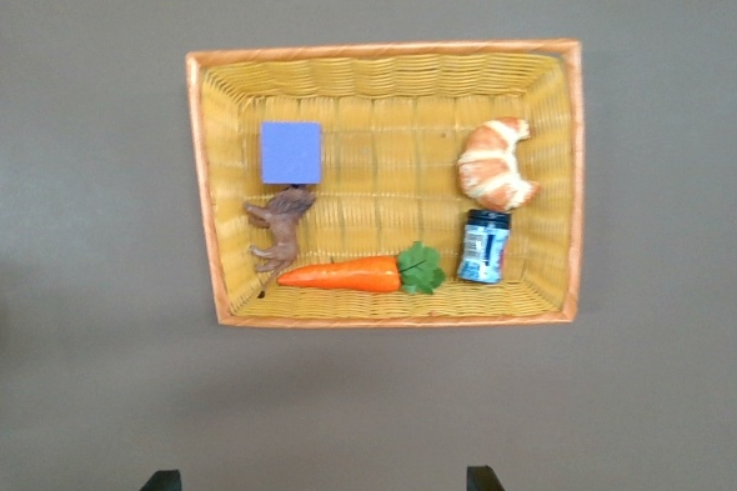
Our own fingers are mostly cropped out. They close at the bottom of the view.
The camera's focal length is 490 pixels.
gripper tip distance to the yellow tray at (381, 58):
432 millimeters.
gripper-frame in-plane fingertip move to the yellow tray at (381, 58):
Right by 36 millimeters and up by 260 millimeters.
